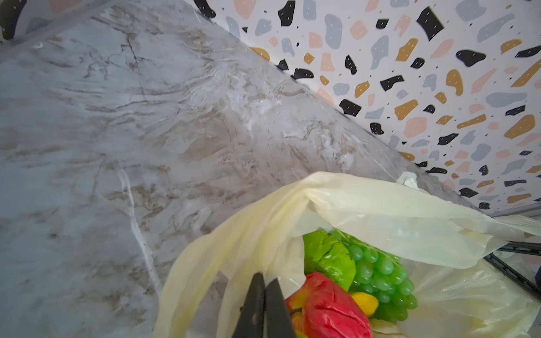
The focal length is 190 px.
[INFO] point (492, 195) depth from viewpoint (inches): 23
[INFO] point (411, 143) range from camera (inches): 21
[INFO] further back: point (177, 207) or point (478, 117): point (478, 117)
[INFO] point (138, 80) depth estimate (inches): 10
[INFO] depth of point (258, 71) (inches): 15
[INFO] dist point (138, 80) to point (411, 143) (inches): 25
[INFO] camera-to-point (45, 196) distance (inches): 7
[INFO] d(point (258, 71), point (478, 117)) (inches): 20
